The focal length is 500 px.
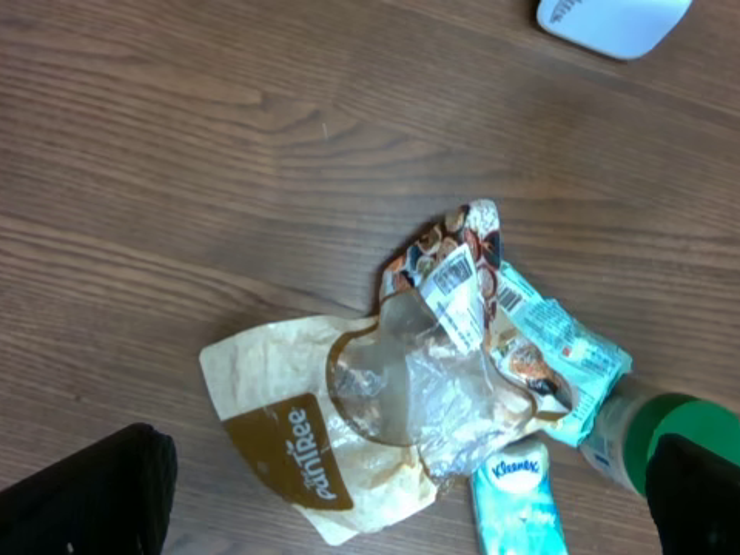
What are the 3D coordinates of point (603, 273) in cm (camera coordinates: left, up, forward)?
(-16.9, 0.3, 35.0)

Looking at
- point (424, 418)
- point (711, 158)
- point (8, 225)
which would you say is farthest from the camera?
point (711, 158)

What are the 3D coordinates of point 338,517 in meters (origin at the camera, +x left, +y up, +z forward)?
(0.017, -0.135, 0.283)

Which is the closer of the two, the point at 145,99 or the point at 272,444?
the point at 272,444

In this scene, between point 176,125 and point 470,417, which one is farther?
point 176,125

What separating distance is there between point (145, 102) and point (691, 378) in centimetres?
42.5

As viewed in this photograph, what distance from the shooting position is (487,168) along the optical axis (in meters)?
0.349

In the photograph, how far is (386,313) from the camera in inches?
12.17

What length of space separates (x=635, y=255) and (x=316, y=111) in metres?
0.250

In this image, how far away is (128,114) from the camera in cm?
33.3

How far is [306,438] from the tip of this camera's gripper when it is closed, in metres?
0.197

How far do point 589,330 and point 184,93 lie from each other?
309 millimetres

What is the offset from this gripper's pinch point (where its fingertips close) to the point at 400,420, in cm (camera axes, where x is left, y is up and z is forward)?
(-1.1, -4.5, 18.2)

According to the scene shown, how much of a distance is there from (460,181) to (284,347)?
16.4 cm

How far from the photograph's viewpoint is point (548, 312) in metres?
0.321

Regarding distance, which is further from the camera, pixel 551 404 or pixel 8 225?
pixel 8 225

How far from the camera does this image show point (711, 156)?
1.196 ft

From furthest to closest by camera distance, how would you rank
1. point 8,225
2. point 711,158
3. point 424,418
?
point 711,158 > point 8,225 > point 424,418

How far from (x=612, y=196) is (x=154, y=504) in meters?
0.354

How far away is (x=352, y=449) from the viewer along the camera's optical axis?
0.909 ft

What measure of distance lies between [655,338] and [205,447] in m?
0.319

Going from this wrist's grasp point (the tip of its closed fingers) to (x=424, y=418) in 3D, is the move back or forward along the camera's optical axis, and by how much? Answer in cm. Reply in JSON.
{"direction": "forward", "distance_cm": 18.2}

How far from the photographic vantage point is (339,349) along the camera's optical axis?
29.7cm

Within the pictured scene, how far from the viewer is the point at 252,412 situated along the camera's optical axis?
0.290 m

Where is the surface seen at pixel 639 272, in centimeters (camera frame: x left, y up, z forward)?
(-19.8, 0.4, 35.3)

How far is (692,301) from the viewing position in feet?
1.163

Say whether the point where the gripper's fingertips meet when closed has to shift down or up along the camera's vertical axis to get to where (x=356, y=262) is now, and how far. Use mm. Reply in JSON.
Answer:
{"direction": "up", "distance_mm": 44}
